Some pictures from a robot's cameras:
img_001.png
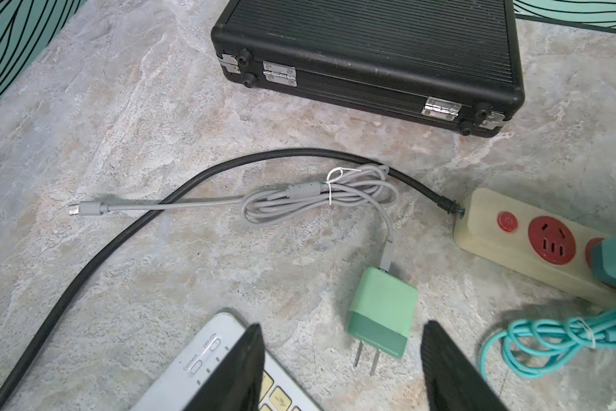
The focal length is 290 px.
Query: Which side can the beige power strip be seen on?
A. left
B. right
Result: B
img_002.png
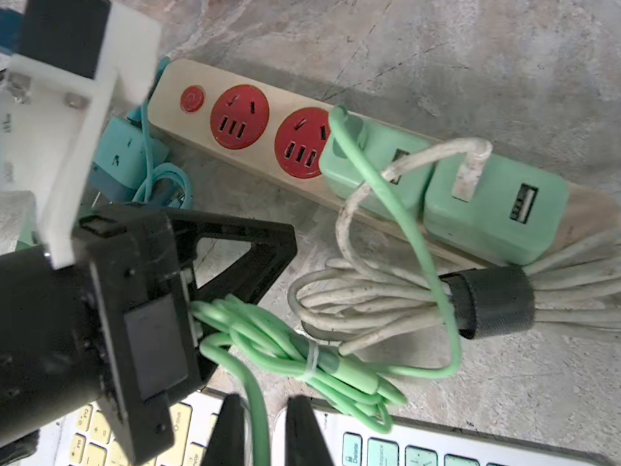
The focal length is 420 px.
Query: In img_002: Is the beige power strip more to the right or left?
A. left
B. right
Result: A
